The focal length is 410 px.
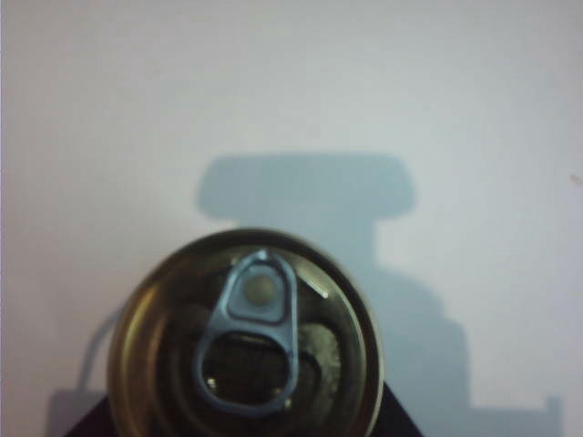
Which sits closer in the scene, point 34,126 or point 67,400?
point 67,400

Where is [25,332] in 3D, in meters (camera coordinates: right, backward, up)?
(-0.107, -0.164, -0.046)

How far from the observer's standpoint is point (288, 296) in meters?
0.09

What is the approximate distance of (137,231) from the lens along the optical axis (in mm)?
167

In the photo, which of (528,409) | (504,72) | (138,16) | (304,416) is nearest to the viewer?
(304,416)

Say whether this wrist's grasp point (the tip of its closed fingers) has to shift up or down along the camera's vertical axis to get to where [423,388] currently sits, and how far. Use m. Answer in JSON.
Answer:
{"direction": "down", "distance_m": 0.023}

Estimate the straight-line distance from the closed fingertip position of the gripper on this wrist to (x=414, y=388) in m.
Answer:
0.08

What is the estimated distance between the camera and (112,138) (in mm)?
175

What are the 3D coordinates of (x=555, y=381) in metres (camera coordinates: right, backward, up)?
(0.089, -0.143, -0.057)

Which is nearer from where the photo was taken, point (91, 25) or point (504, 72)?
point (504, 72)

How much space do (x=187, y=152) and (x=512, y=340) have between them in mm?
142

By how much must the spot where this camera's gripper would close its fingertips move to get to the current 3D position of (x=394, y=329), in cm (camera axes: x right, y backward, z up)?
(4.5, -5.6, -0.4)

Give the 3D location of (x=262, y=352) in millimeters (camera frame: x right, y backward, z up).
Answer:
(-7, -83, -27)

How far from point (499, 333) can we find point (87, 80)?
194 millimetres

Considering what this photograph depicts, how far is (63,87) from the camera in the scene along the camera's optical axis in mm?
182

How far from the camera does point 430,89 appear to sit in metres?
0.17

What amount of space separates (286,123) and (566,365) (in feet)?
0.44

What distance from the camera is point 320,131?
167 mm

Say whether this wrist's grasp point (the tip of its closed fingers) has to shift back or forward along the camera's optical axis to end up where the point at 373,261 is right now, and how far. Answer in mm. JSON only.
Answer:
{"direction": "forward", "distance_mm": 60}

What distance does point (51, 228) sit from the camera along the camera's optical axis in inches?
6.71

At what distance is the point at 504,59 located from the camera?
165 mm

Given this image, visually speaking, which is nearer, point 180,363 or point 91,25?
point 180,363

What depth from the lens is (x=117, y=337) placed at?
8.4 centimetres

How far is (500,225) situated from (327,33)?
10.4 cm

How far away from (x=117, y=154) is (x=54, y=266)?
0.05 metres

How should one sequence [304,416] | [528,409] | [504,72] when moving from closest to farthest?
[304,416]
[528,409]
[504,72]

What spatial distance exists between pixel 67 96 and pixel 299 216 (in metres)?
0.12
